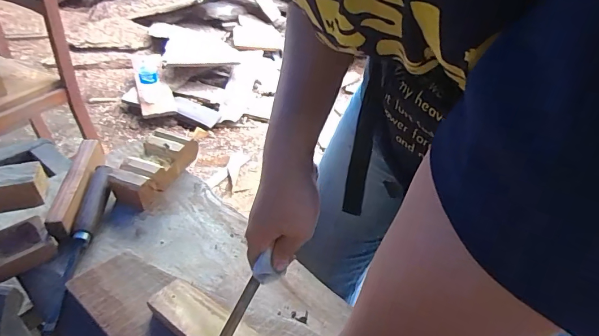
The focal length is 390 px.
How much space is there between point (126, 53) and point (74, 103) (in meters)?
1.263

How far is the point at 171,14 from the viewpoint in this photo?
2.581m

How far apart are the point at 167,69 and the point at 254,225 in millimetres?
2065

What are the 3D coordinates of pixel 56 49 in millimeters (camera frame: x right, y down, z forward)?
(-788, -384, 1224)

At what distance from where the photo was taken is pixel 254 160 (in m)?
1.767

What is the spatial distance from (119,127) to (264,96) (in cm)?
79.7

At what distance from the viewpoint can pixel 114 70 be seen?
2396 mm

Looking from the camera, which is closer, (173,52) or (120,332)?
(120,332)

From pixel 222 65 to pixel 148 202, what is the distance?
6.354ft

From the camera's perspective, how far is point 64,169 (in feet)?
2.568

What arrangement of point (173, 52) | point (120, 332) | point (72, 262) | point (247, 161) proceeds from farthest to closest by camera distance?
point (173, 52)
point (247, 161)
point (72, 262)
point (120, 332)

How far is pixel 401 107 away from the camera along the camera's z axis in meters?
0.351

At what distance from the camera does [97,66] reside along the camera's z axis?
2.418 metres

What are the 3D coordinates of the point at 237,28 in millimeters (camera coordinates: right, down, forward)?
(-417, -921, 2578)

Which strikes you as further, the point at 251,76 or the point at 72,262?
the point at 251,76

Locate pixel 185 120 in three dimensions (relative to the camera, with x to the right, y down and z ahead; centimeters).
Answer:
(-57.7, -24.2, 193.9)

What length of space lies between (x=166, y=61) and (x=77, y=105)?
0.929m

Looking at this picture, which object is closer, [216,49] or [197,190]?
[197,190]

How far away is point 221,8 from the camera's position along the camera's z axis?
2.647 meters

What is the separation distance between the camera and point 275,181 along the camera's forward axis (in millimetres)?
364

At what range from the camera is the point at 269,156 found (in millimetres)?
367

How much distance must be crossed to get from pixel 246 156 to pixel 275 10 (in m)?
1.382

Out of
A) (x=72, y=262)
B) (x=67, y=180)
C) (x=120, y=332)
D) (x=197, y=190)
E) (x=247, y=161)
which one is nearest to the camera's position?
(x=120, y=332)
